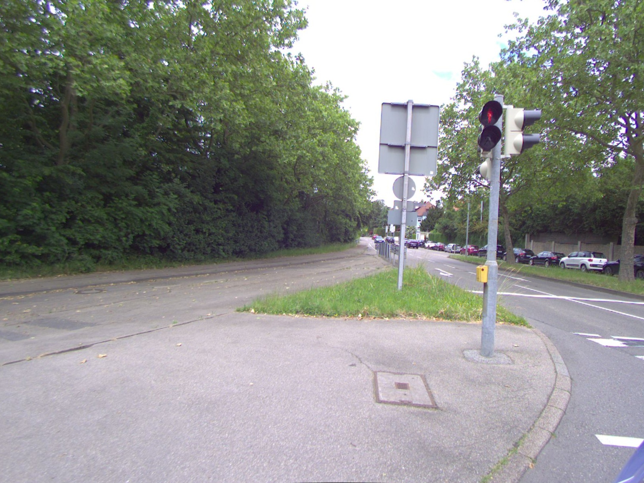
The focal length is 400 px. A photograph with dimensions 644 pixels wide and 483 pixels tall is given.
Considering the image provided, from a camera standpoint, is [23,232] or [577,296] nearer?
[577,296]

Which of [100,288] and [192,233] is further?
[192,233]

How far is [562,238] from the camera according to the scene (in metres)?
39.2

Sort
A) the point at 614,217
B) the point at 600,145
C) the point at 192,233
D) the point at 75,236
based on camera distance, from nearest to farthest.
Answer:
1. the point at 75,236
2. the point at 192,233
3. the point at 600,145
4. the point at 614,217

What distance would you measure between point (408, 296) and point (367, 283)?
9.32 ft

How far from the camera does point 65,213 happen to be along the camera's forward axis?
44.6 ft

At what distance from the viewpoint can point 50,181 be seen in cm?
1365

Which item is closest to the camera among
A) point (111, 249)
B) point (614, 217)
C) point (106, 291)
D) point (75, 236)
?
point (106, 291)

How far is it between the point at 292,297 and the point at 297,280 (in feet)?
19.9

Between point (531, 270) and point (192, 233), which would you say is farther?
point (531, 270)

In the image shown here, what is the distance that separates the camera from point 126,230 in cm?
1569

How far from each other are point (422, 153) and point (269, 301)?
529cm

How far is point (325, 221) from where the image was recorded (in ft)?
180

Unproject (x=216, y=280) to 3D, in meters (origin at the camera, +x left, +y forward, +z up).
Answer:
(3.53, 13.66, -1.25)

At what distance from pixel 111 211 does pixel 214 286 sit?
6123 mm

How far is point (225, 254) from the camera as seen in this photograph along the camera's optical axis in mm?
20453

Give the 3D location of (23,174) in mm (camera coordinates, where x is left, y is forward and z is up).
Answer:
(9150, 12737, 2007)

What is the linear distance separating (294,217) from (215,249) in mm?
11626

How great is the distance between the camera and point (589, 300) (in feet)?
35.2

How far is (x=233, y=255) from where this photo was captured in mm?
21046

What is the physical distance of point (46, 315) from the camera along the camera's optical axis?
26.8ft

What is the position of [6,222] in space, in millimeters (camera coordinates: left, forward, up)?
(9597, 12670, 561)

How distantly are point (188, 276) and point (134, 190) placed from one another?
3.84m
